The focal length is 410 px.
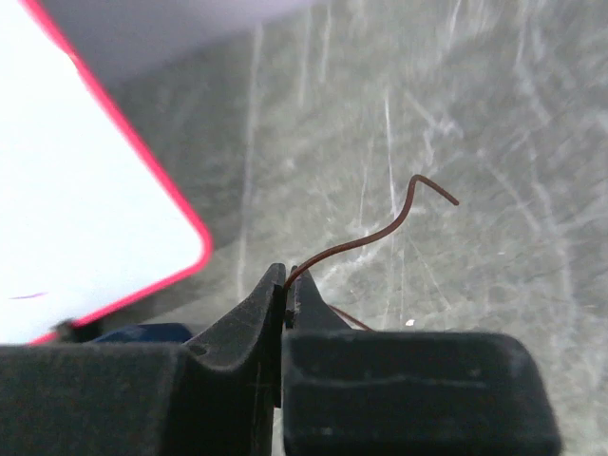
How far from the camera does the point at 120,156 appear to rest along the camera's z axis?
0.252 m

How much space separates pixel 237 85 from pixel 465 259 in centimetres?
23.2

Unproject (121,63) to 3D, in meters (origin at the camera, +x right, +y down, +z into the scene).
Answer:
(-0.169, -0.152, 0.378)

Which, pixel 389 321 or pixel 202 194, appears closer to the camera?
pixel 389 321

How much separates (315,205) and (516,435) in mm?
286

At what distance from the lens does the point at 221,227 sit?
33.5 centimetres

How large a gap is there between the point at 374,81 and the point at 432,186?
9.5 centimetres

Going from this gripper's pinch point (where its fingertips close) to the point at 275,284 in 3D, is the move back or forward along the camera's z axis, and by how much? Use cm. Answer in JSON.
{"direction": "back", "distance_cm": 2.9}

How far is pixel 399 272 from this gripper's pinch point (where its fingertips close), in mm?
154

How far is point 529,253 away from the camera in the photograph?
26.3 cm

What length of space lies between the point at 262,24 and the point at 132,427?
381 mm

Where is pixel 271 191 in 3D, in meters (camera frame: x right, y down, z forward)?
(-0.026, -0.029, 0.327)

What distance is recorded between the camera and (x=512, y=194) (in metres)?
0.272

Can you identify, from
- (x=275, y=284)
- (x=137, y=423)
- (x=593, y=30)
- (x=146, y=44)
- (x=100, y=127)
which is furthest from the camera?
(x=146, y=44)

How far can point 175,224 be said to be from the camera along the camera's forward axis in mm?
273

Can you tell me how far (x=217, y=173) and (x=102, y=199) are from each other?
0.331 ft

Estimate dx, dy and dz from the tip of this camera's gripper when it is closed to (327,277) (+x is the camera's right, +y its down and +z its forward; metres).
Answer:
(0.022, 0.018, 0.152)

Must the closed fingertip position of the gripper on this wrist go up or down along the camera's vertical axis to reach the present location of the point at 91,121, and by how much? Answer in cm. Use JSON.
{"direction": "up", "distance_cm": 8.1}

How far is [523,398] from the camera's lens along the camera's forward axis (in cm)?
3.1

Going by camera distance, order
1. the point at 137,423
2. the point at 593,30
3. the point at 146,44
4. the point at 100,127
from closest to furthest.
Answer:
the point at 137,423 → the point at 100,127 → the point at 593,30 → the point at 146,44

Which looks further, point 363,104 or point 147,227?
point 363,104

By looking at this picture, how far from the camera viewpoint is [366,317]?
288 millimetres

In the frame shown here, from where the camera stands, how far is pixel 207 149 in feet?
1.155

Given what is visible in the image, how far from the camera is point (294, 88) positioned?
1.102ft

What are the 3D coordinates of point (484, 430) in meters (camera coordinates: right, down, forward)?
(0.013, 0.015, 0.029)

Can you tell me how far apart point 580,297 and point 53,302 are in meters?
0.365

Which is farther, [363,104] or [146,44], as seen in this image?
[146,44]
